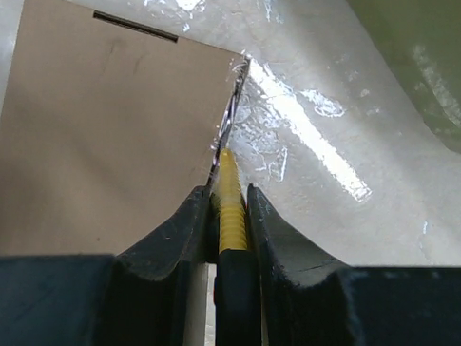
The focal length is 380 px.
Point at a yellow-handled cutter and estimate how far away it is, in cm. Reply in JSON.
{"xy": [229, 221], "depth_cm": 11.4}
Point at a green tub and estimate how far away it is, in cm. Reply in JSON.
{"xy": [414, 21], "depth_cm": 16.2}
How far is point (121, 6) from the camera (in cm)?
24.2
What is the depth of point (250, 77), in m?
0.252
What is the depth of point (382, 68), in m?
0.252
